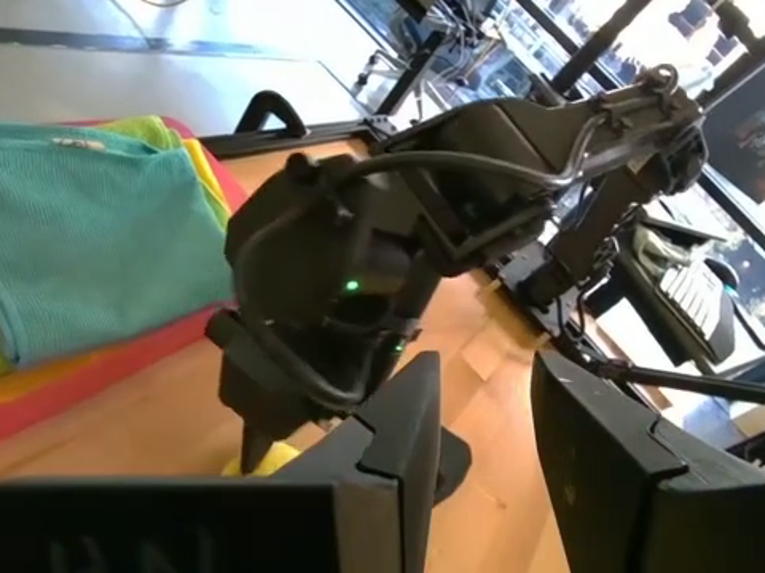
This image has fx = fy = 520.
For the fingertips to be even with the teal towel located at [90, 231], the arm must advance 0.22 meters.
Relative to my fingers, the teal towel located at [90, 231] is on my left.
